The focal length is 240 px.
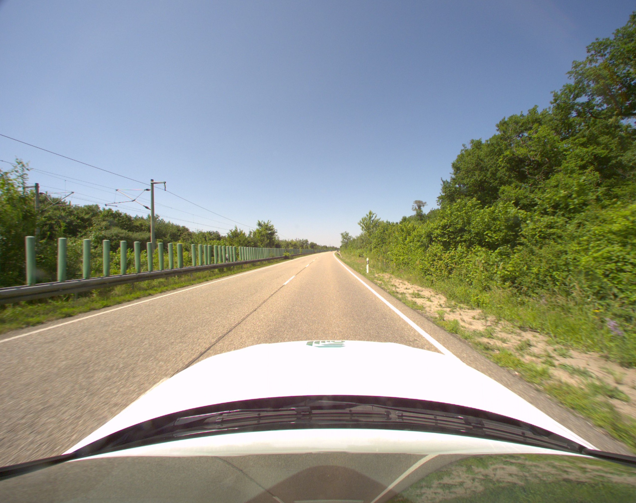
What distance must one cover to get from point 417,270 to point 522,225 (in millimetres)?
7289

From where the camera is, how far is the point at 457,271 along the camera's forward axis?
925 cm

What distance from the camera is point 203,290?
911 centimetres

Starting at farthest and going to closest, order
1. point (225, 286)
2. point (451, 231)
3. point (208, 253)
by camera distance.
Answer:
point (208, 253)
point (451, 231)
point (225, 286)

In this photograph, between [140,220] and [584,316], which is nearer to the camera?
[584,316]

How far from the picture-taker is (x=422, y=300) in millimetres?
7551

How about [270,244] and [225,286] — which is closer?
[225,286]

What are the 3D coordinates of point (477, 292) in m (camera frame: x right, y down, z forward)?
(4.81, 1.30, 7.38)

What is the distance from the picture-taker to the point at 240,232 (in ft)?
102

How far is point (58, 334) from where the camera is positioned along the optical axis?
172 inches

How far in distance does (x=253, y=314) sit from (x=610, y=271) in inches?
288

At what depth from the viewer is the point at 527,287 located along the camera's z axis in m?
6.19

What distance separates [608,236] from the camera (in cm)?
480

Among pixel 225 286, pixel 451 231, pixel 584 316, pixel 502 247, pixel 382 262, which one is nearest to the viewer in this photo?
pixel 584 316

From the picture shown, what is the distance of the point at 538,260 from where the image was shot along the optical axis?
604 cm

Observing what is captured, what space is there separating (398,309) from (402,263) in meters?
11.5

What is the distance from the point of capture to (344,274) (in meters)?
14.9

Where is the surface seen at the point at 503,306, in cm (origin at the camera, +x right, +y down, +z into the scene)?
(483, 149, 634)

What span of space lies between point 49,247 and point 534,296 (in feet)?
50.0

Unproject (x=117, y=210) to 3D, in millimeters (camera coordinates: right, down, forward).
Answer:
(-41922, -8038, 48688)

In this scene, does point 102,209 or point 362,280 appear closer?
point 362,280

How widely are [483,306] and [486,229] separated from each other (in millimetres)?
3452

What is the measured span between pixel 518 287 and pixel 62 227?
15313 mm
